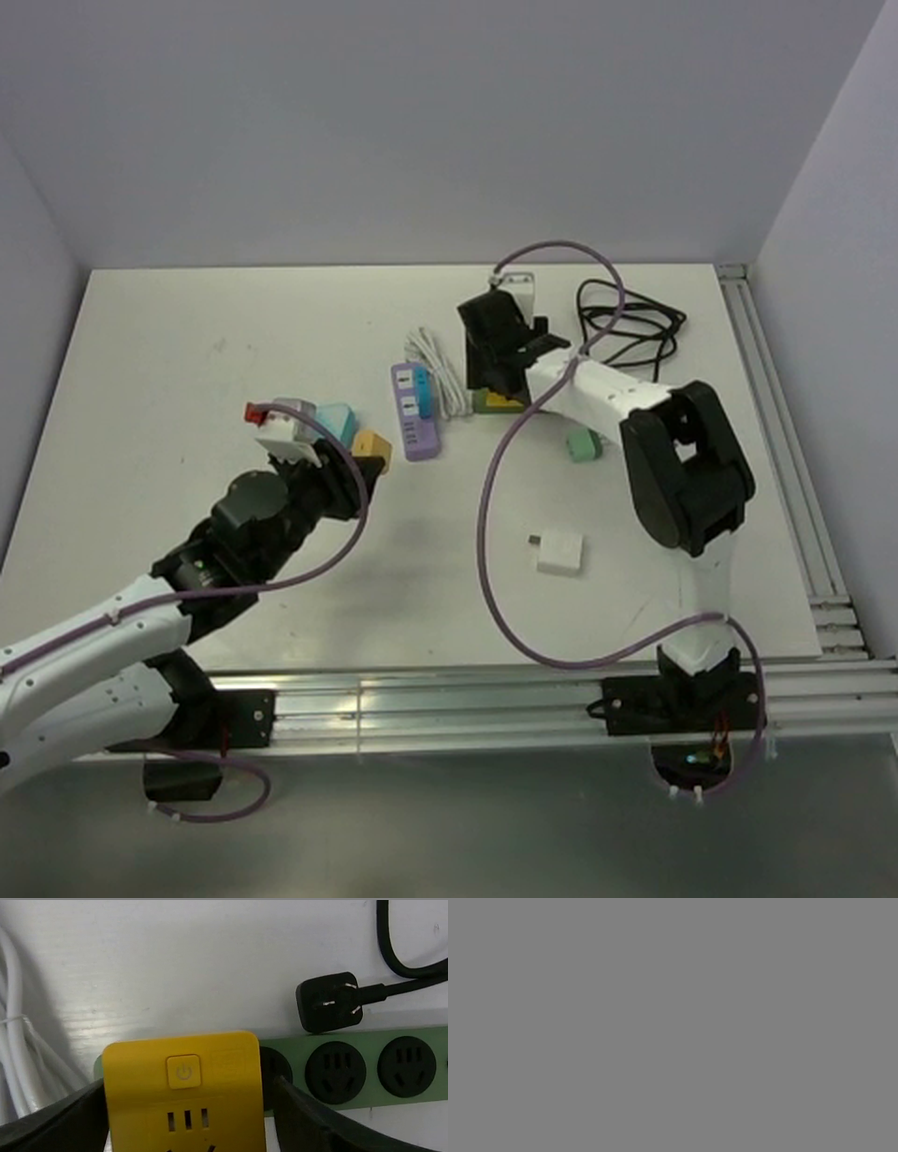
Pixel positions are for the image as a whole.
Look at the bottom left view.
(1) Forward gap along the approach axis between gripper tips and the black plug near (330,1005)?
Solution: Roughly 7 cm
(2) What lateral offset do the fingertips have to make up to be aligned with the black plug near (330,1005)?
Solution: 8 cm to the right
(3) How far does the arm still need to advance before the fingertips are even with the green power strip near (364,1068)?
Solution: Roughly 3 cm
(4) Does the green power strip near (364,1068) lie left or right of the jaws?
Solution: Right
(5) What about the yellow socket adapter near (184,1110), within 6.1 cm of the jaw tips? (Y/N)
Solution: Y
